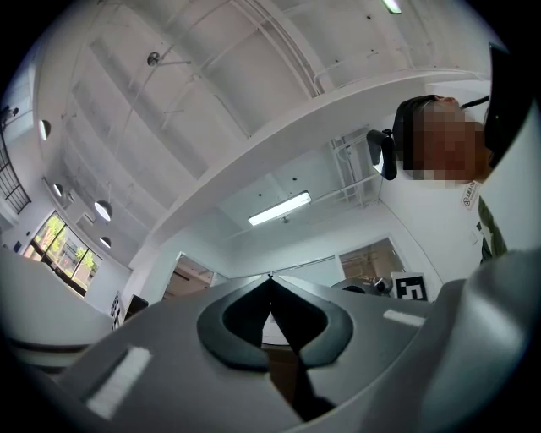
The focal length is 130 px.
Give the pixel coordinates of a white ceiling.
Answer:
(212,94)

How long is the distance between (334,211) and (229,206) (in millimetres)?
2570

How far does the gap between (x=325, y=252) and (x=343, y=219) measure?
2.665 ft

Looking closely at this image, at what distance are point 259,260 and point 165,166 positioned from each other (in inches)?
121.48

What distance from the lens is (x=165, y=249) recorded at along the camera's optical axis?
2.028m

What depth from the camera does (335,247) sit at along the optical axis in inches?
86.42

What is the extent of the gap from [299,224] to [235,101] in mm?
2792

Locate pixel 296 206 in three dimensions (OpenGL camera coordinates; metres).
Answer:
(0.419, 0.142, -2.109)

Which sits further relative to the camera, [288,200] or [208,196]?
[288,200]

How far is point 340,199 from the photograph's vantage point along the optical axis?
2608 millimetres

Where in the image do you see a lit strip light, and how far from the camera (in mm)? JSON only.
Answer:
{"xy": [279, 209], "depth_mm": 2169}

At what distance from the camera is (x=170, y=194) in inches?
106.83

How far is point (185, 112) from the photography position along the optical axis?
161.2cm

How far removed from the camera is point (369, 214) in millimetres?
2156

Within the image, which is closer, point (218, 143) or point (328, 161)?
point (218, 143)

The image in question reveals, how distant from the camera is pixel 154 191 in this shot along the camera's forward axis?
8.602ft

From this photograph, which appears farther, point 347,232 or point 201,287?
point 201,287

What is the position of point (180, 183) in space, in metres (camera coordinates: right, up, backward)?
(-2.103, 0.746, -2.552)

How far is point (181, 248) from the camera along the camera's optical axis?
2341 mm
